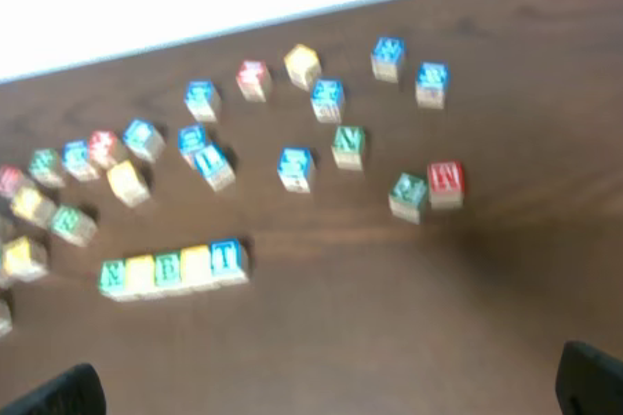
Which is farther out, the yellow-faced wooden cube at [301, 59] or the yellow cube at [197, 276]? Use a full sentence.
Between the yellow cube at [197, 276] and the yellow-faced wooden cube at [301, 59], the one that lies farther from the camera is the yellow-faced wooden cube.
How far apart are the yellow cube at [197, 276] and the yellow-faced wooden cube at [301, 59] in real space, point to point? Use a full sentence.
As the crow flies, the yellow cube at [197, 276] to the yellow-faced wooden cube at [301, 59] is 11.1 inches.
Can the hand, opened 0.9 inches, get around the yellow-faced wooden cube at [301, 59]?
No
